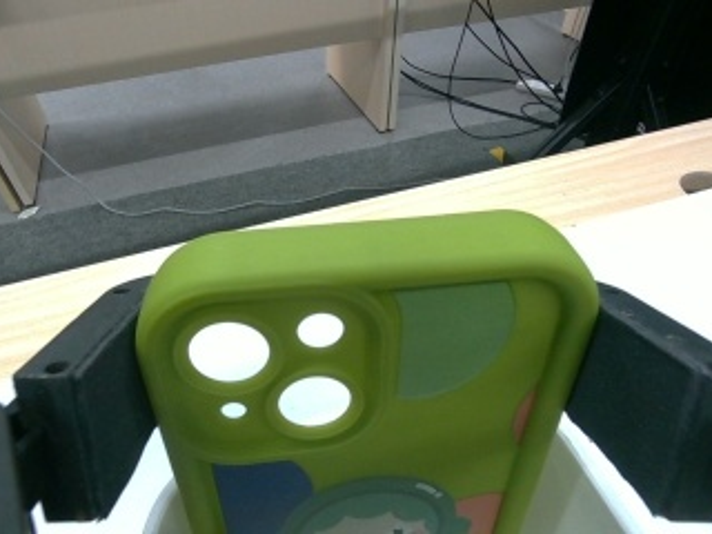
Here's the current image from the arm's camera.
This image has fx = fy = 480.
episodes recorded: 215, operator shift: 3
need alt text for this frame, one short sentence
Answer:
A gripper holds a green phone case above a light-coloured table.
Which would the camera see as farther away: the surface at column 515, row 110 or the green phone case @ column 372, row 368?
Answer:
The surface at column 515, row 110
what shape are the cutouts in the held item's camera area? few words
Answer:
round, roughly circular
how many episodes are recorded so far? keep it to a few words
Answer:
215 episodes
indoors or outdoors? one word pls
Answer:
Indoors
